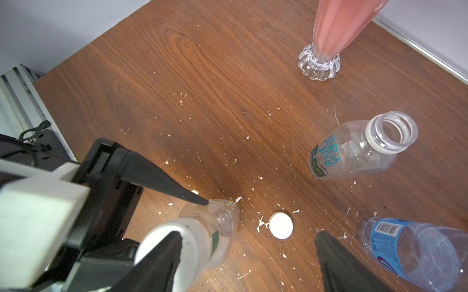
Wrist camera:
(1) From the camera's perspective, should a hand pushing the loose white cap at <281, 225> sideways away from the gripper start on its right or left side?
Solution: left
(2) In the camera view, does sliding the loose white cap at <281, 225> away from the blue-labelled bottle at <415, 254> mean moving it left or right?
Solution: left
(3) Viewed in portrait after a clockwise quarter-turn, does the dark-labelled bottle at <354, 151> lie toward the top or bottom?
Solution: bottom
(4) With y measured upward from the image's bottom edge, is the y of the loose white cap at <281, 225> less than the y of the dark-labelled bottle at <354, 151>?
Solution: yes
